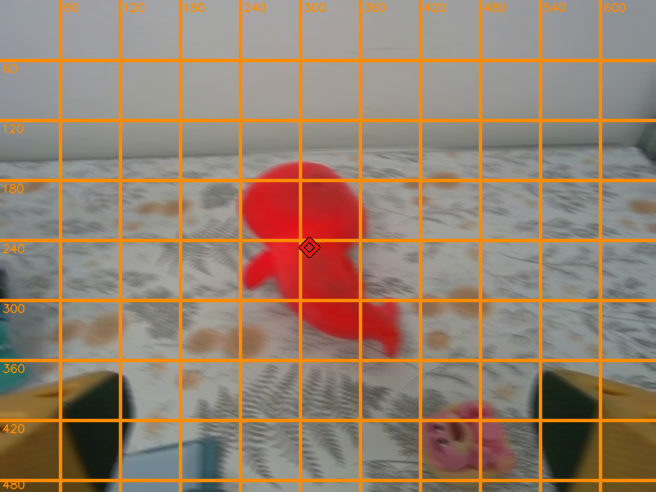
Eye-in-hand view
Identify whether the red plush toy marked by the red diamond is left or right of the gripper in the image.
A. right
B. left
B
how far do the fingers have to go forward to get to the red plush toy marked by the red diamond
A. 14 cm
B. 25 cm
B
